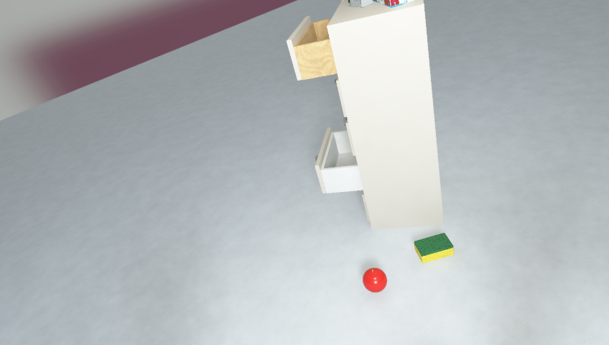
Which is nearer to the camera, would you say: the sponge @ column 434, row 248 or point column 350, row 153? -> the sponge @ column 434, row 248
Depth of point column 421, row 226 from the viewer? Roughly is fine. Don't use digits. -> one hundred eleven centimetres
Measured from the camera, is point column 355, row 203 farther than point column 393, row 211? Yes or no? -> yes
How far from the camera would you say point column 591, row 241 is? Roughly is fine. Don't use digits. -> ninety-three centimetres
